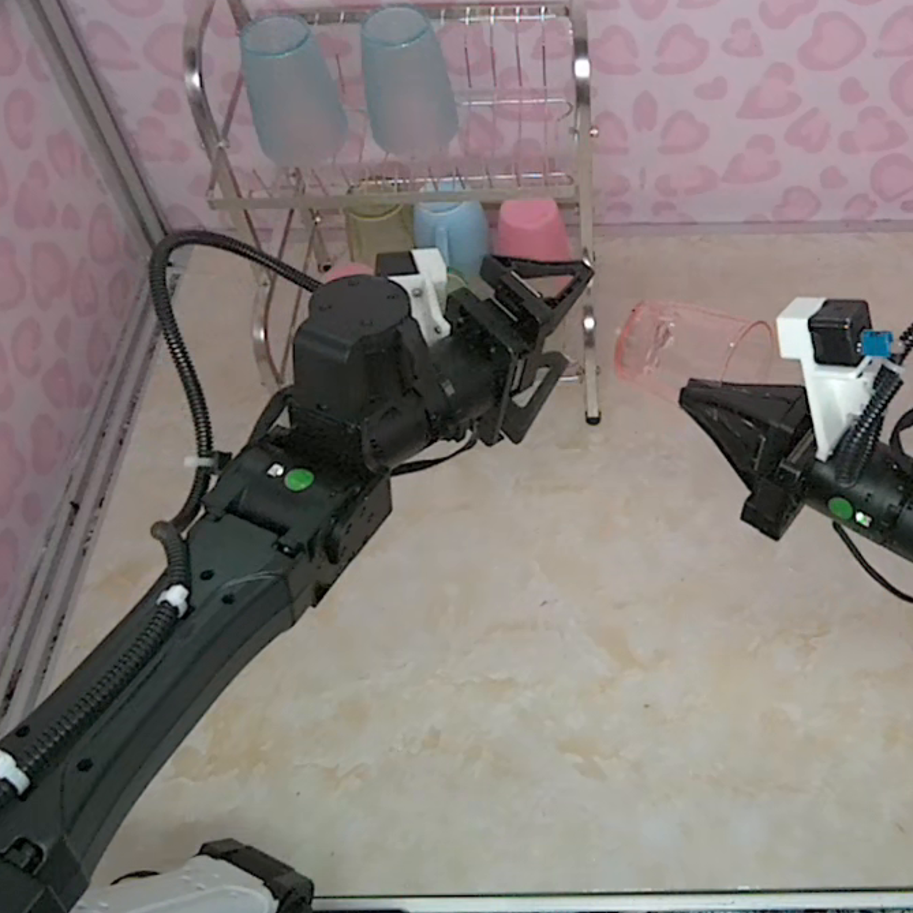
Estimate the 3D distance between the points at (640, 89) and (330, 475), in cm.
67.4
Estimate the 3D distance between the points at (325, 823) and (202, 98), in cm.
59.0
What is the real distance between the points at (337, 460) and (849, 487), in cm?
30.1
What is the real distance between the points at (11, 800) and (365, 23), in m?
0.623
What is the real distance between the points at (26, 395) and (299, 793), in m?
0.485
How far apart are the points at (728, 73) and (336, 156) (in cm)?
43.8
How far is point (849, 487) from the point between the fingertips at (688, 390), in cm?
12.6
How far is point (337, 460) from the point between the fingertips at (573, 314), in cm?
21.8
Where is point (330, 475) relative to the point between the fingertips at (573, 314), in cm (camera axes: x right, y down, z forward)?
-13.1, 9.0, -17.6
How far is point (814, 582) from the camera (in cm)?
94.7
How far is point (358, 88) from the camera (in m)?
0.881
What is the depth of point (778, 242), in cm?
122.9
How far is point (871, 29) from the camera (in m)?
1.066
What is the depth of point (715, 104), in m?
1.129
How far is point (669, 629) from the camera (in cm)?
91.7
